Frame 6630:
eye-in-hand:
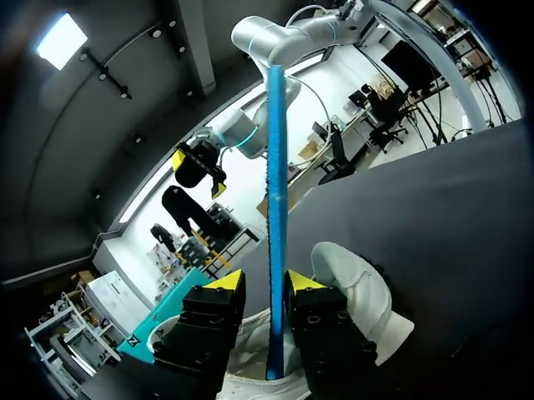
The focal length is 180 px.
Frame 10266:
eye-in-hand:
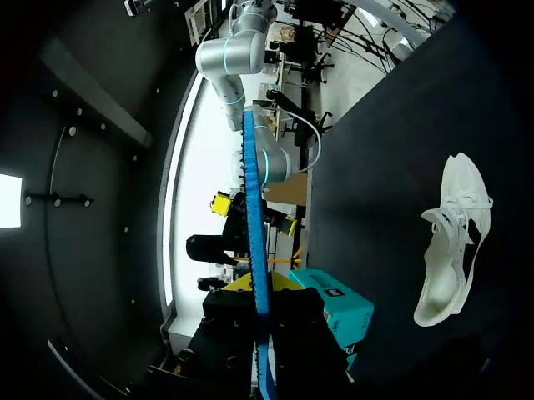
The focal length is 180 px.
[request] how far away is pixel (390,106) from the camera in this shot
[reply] Around 0.35 m.
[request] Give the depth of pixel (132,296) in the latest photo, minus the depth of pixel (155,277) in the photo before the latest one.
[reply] -0.57 m.
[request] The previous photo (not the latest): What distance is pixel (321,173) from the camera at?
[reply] Around 3.12 m.
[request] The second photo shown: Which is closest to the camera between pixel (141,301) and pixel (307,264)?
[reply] Pixel (307,264).
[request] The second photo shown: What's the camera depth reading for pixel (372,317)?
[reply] Around 0.35 m.
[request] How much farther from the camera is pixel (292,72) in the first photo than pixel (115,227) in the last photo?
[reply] 1.05 m.
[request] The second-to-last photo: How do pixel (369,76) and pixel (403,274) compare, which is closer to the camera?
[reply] Pixel (403,274).
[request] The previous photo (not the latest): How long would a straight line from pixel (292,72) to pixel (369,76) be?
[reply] Around 2.30 m.
